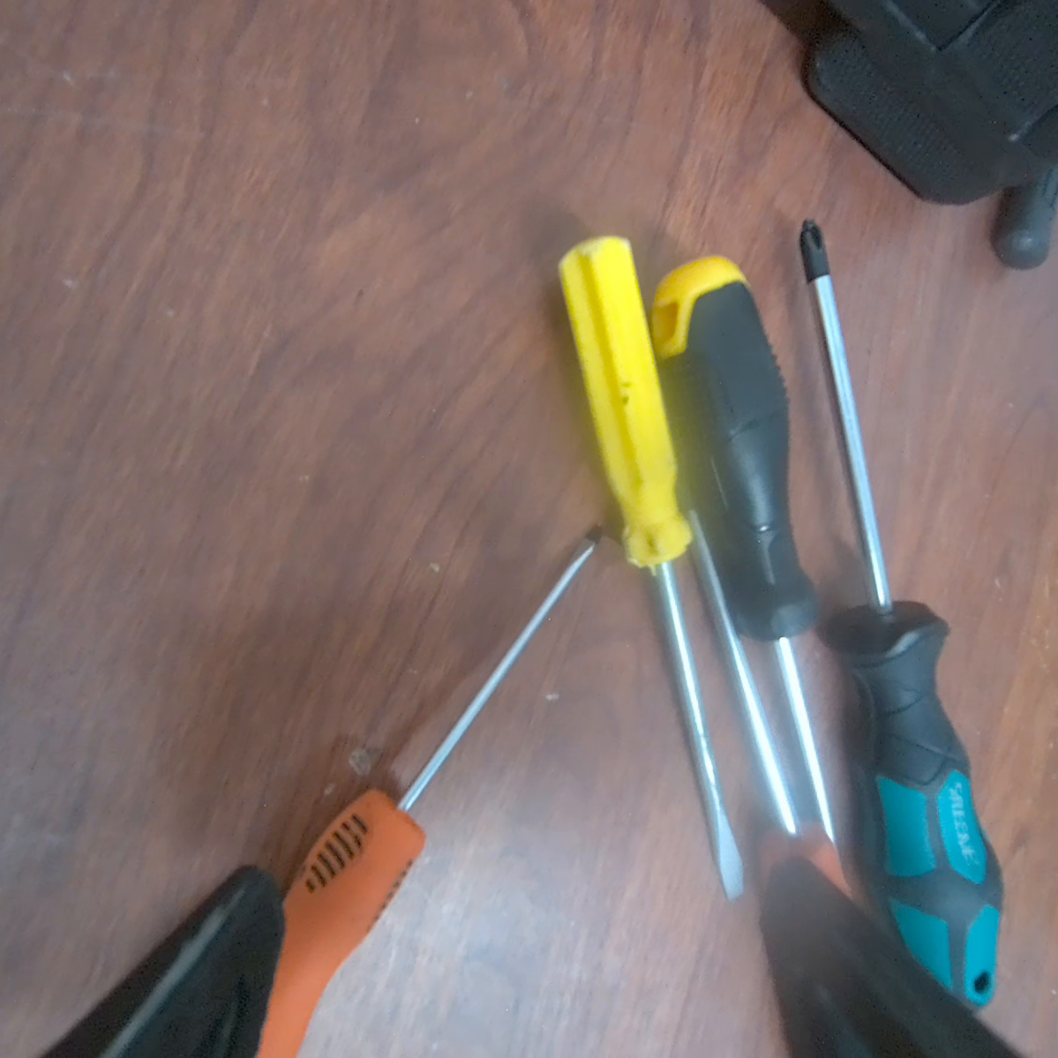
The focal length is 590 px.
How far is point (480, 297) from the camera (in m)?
0.136
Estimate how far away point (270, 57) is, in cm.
11.9
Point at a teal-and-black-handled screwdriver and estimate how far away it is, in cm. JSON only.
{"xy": [926, 865], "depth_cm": 16.0}
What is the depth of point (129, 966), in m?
0.111
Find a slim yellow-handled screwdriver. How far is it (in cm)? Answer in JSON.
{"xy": [596, 269], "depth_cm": 12.6}
